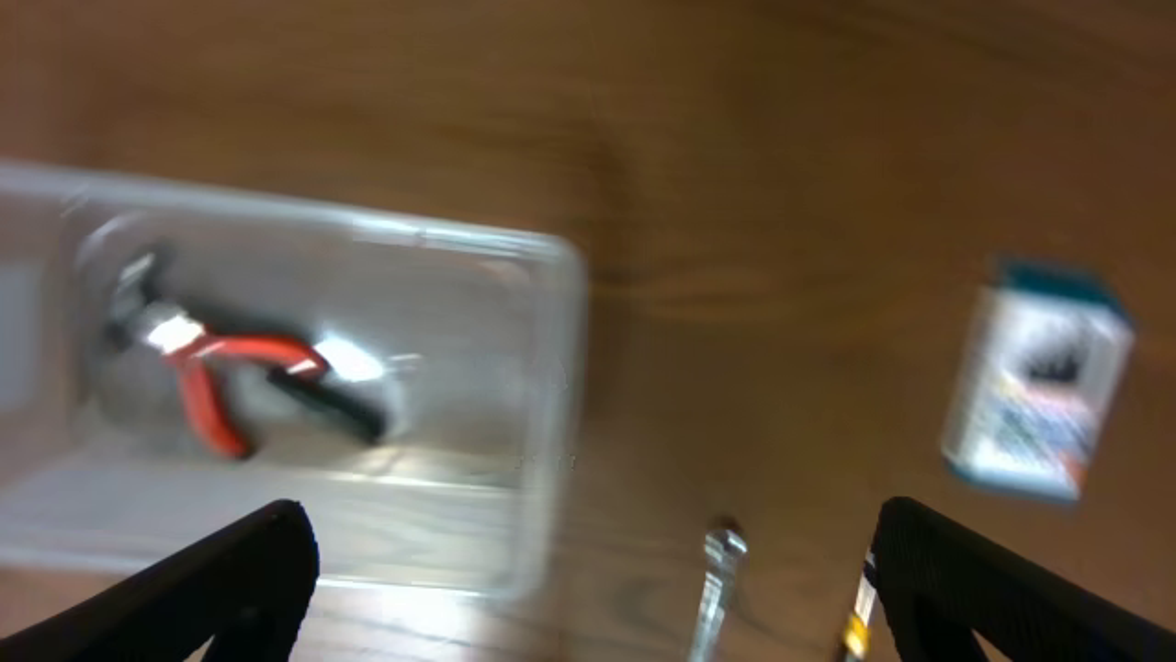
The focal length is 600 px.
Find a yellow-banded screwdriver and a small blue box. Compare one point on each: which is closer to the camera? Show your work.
Yellow-banded screwdriver: pixel (855, 624), depth ≈ 42.0 cm
Small blue box: pixel (1033, 385), depth ≈ 37.9 cm
Compare the depths: 37.9 < 42.0
Closer to the camera: small blue box
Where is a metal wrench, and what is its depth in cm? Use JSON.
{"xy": [713, 589], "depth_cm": 41.1}
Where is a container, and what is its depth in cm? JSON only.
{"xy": [550, 423], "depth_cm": 39.0}
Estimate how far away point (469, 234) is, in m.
0.370
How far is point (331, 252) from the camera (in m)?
0.368
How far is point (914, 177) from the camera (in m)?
0.379
